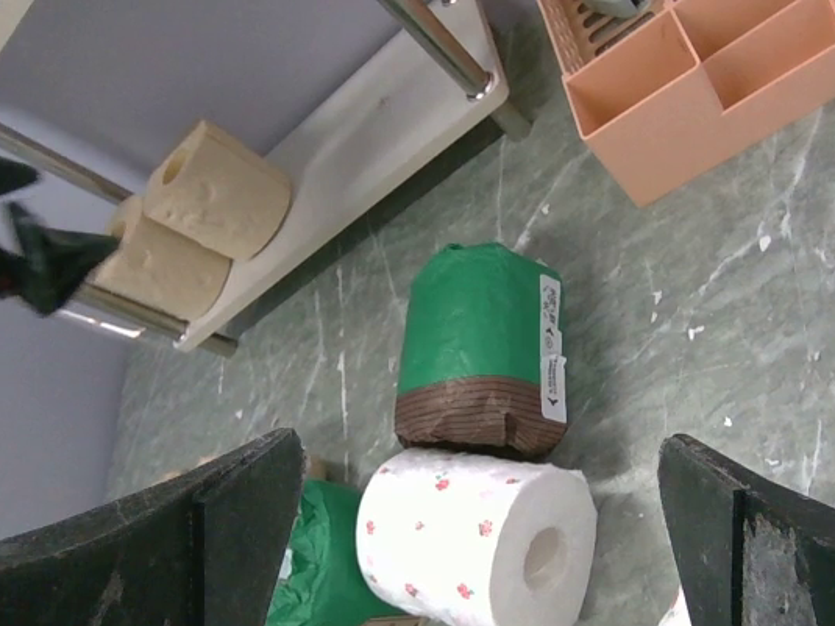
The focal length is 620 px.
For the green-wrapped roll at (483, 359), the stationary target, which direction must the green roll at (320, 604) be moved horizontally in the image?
right
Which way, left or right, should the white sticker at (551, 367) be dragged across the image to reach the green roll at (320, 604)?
left
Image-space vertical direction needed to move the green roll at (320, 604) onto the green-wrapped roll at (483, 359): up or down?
up
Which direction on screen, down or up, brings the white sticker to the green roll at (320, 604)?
down
